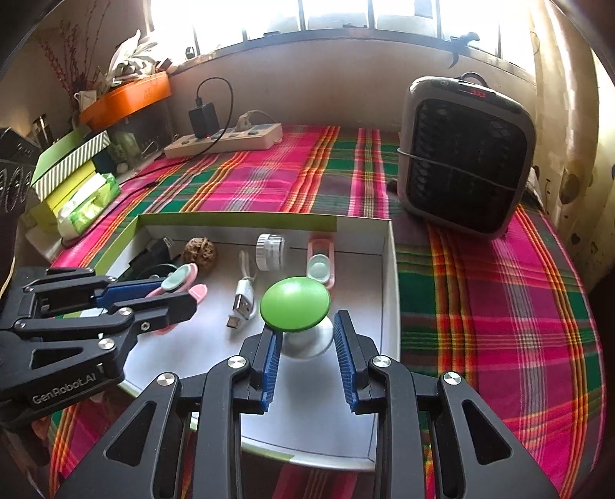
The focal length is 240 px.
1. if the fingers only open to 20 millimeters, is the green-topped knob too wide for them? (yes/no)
Yes.
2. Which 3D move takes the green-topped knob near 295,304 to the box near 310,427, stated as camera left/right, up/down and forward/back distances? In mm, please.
right 7 / down 69 / back 3
